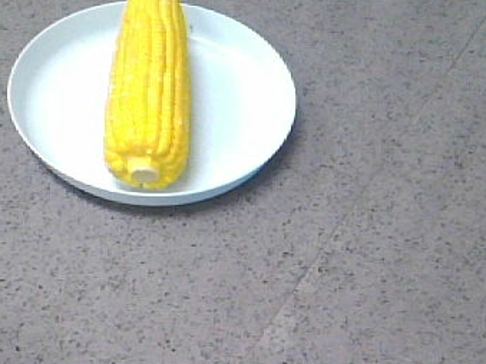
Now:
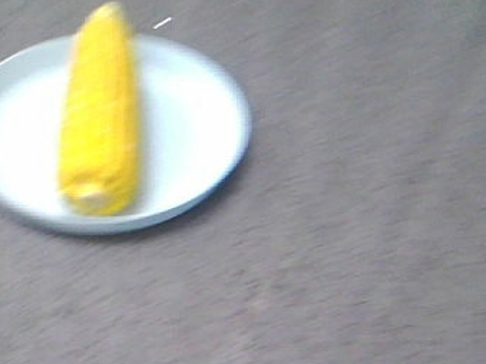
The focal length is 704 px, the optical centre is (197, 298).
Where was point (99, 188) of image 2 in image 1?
[148, 163]
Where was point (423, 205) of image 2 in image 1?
[477, 191]
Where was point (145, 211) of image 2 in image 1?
[194, 186]
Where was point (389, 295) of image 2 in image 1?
[438, 284]
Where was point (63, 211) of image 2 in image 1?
[113, 182]
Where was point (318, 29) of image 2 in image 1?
[376, 0]
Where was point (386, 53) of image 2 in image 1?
[444, 28]
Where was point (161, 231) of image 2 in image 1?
[210, 207]
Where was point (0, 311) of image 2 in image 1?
[50, 282]
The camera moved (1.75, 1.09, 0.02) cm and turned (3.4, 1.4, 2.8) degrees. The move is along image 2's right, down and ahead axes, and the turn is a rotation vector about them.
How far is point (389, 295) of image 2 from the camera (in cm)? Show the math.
Same point in image 1: (438, 284)
Lens distortion: small
Corrected for the turn = (438, 284) rotated by (-3.4, -1.4, -2.8) degrees = (419, 314)
Parallax in x = 419 - 389 = 30 px
Pixels from centre = 419 - 197 = 222 px
Depth = (focal length * move right - pixels from centre * move ahead) / parallax = (704 * 1.75 - 222 * 0.02) / 30 = (1232 - 4.44) / 30 = 1227.56 / 30 = 40.9 cm
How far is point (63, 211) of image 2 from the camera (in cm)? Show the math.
Same point in image 1: (113, 182)
Lens distortion: small
Corrected for the turn = (113, 182) rotated by (-3.4, -1.4, -2.8) degrees = (92, 229)
Parallax in x = 92 - 63 = 29 px
Pixels from centre = 92 - 197 = -105 px
Depth = (focal length * move right - pixels from centre * move ahead) / parallax = (704 * 1.75 - (-105) * 0.02) / 29 = (1232 - (-2.1)) / 29 = 1234.1 / 29 = 42.6 cm
